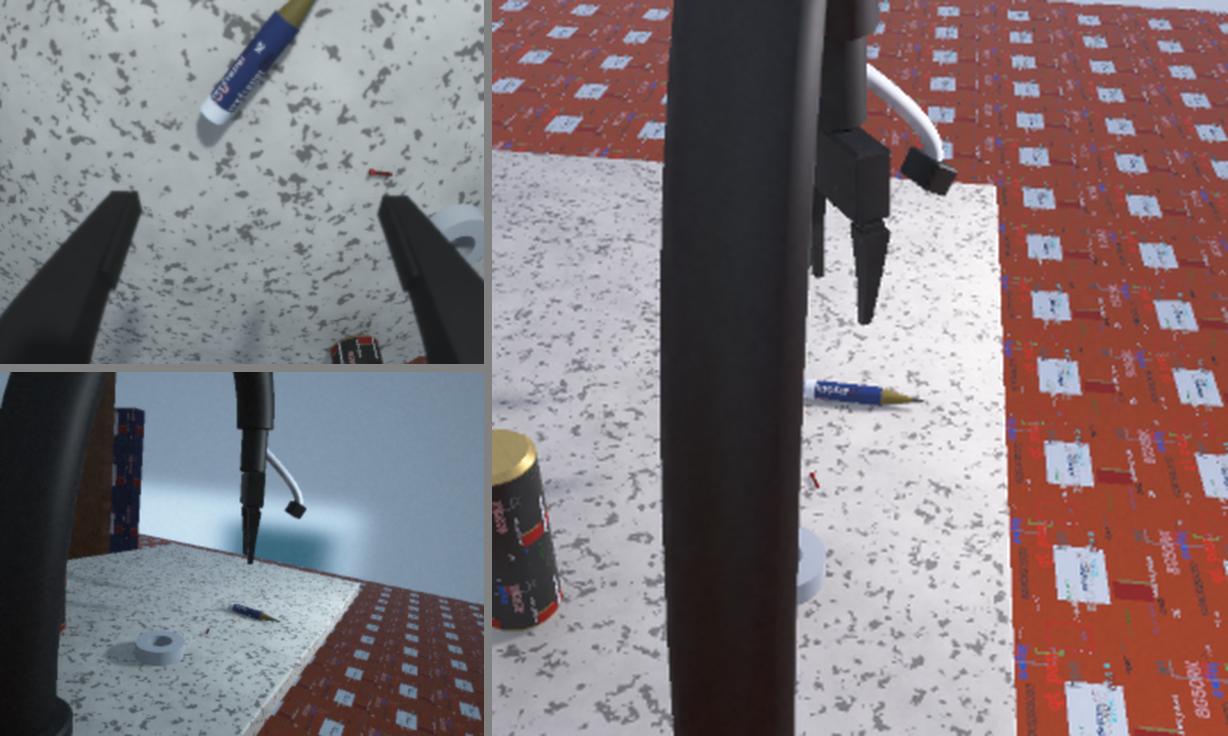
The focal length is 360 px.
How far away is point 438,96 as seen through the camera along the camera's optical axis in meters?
0.195

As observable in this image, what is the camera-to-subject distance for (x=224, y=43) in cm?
18.3

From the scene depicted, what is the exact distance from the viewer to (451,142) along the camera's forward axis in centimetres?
21.4

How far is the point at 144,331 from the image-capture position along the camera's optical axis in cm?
35.9

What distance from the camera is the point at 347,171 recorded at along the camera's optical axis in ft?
0.751

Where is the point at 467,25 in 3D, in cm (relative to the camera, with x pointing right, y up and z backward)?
(13.1, 8.6, -16.8)

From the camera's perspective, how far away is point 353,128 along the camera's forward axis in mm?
211

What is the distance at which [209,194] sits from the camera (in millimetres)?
244

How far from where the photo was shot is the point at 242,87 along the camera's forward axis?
0.181m

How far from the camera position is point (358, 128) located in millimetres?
210

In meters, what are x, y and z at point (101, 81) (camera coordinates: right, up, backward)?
(-0.084, 0.057, -0.198)
